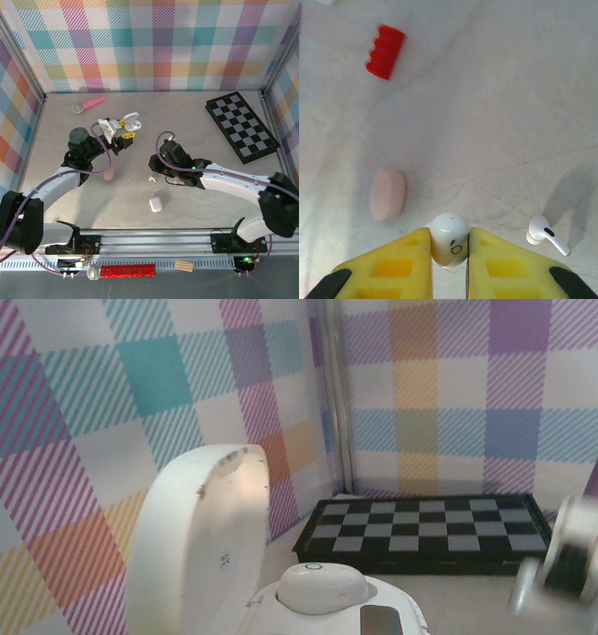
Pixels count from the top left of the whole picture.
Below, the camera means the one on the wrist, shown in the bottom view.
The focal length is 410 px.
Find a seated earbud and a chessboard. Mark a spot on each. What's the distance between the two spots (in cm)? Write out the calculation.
Seated earbud: pixel (322, 586), depth ≈ 8.5 cm
Chessboard: pixel (425, 533), depth ≈ 59.0 cm
Gap across the image ≈ 14.4 cm
Depth gap = 59.0 - 8.5 = 50.5 cm
Total distance = sqrt(gap across the image^2 + depth gap^2) = sqrt(14.4^2 + 50.5^2) = 52.5 cm
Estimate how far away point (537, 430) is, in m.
0.681
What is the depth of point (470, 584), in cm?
53.6
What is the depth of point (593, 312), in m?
0.576
